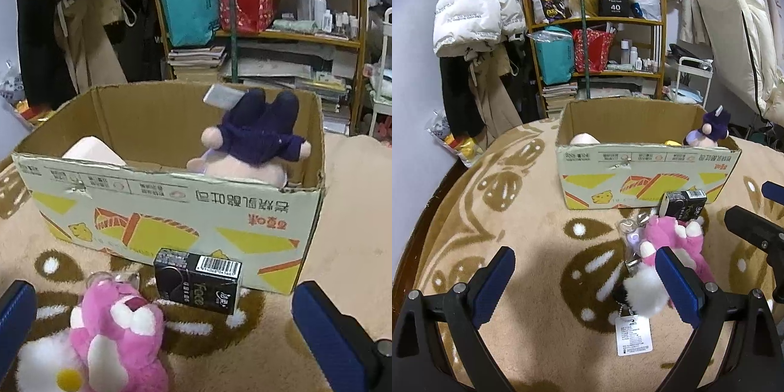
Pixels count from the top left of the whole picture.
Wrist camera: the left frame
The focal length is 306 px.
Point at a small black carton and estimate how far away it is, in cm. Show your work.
Position in the image: (198, 280)
Opposite edges: (154, 273), (238, 289)
Apparent span = sqrt((238 - 154)**2 + (289 - 273)**2) = 86 px
Actual span ~ 6.3 cm
Depth = focal length * actual span / apparent span = 306 * 6.3 / 86 = 22.4 cm
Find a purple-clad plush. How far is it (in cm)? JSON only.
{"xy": [257, 139], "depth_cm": 15.9}
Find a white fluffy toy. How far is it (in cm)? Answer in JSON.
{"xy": [48, 366], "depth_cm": 17.7}
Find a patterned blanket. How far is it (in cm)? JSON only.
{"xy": [388, 243], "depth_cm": 23.7}
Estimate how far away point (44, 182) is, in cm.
24.0
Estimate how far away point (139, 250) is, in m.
0.254
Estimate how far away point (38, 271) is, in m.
0.284
